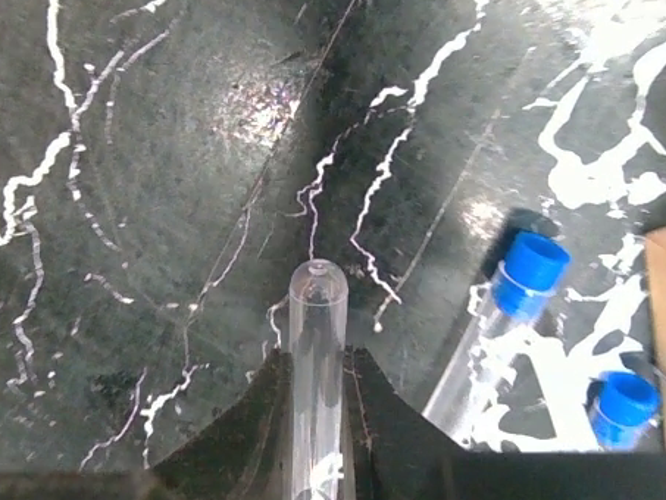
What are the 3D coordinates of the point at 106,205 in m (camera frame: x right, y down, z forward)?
(-0.054, -0.011, 0.153)

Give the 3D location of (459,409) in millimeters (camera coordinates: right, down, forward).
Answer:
(35, 44, 173)

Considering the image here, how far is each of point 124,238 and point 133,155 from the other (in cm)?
2.2

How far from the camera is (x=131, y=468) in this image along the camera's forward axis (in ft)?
0.640

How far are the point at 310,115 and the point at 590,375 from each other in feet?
0.320

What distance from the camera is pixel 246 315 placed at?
0.165 metres

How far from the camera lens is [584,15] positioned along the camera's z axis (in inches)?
4.95

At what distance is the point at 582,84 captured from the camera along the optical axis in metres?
0.132

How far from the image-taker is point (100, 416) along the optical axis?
186 millimetres

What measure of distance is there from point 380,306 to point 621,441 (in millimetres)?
72

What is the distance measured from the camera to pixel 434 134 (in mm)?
139

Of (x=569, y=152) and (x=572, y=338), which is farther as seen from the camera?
(x=572, y=338)

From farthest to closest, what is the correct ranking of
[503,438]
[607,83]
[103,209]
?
1. [503,438]
2. [103,209]
3. [607,83]

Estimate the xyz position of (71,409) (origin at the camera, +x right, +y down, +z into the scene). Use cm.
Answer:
(-7.7, 4.7, 18.5)

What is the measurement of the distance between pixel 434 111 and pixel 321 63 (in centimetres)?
2.6

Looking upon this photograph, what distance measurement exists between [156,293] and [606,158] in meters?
0.112

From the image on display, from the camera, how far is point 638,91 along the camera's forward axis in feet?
0.431

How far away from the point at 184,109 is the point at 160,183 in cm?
1.9

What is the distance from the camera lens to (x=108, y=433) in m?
0.189

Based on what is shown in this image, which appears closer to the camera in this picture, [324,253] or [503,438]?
[324,253]

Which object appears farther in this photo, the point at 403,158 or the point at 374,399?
the point at 403,158

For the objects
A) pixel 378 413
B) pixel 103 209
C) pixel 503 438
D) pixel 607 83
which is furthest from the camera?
pixel 503 438

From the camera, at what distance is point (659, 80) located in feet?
0.427
